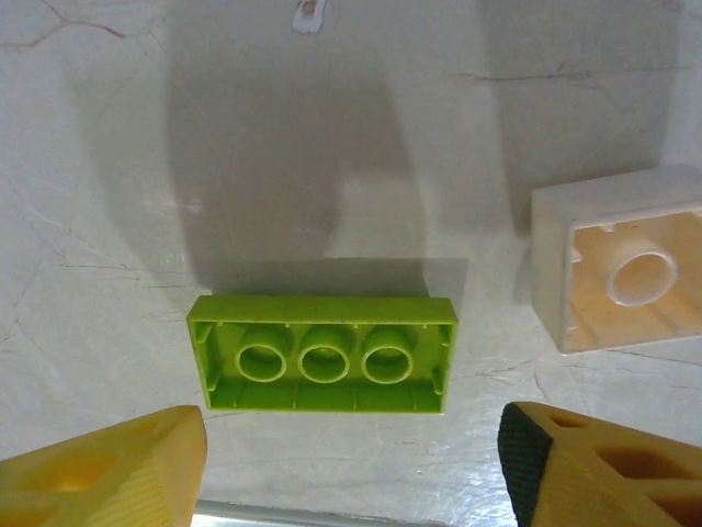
If the picture were rotated 270 degrees clockwise, would the upturned green brick at (325, 354) appear below or above the upturned tan brick at (625, 264)?
A: below
B: above
-> A
If this photo were flipped top to bottom, which half would the upturned tan brick at (625, 264) appear in, right or left?
A: right
B: left
-> A
Rotating the picture 90 degrees counterclockwise, which would sit farther right, the upturned green brick at (325, 354) or the upturned tan brick at (625, 264)?
A: the upturned tan brick
B: the upturned green brick
-> B
